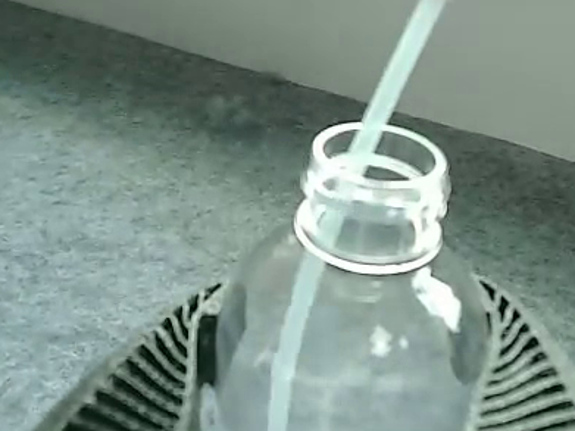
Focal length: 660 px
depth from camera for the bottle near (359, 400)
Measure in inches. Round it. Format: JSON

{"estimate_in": 4}

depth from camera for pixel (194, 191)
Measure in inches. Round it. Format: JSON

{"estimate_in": 15}

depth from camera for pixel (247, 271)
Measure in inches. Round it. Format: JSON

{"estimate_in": 5}

